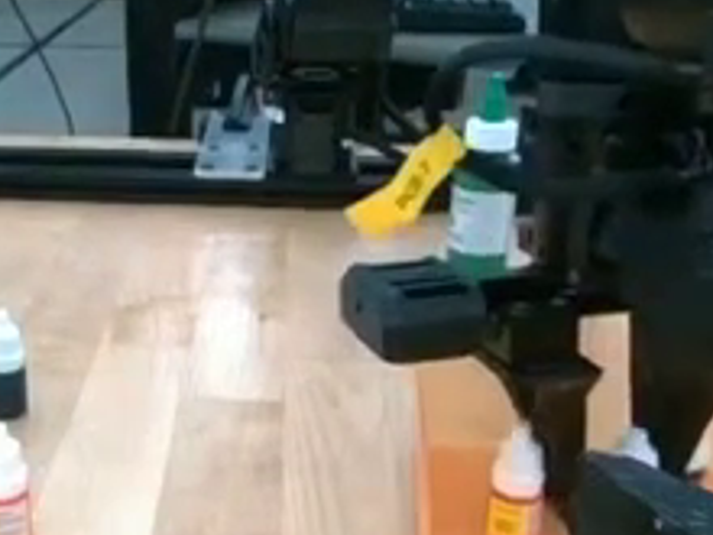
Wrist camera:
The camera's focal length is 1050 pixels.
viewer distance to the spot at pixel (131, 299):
58 cm
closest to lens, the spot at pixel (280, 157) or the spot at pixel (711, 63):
the spot at pixel (711, 63)
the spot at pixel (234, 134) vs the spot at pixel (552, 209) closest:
the spot at pixel (552, 209)
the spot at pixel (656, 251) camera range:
32 cm
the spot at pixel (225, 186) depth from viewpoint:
75 cm
